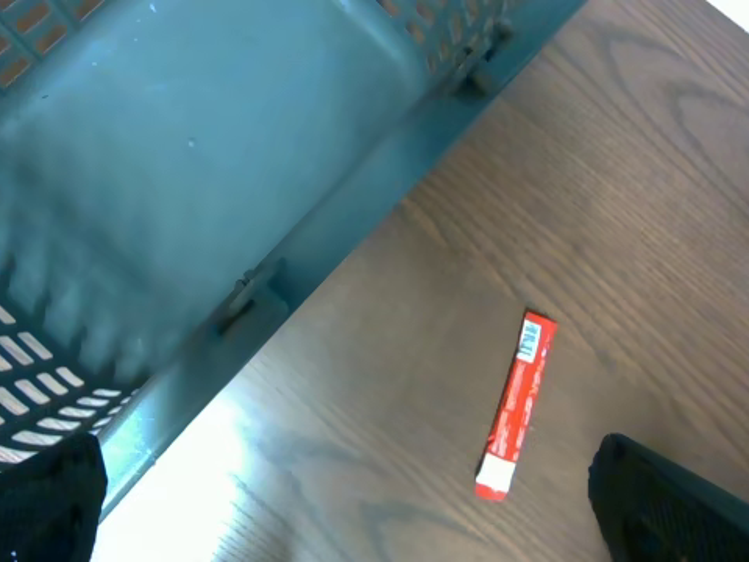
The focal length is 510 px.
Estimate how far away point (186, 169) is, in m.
0.414
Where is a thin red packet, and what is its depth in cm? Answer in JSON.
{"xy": [506, 437], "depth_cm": 42.5}
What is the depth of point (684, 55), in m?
0.474
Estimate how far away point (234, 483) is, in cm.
40.5
